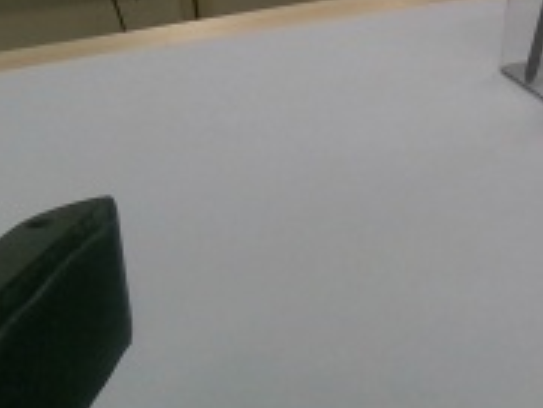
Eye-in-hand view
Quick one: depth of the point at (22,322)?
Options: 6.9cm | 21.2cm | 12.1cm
6.9cm
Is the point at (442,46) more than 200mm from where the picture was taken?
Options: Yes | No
Yes
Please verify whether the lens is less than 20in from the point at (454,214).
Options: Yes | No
Yes
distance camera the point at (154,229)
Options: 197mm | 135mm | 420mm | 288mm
288mm
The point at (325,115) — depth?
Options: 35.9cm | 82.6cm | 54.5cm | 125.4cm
35.9cm
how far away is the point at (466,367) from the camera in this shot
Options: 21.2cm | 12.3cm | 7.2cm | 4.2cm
21.2cm
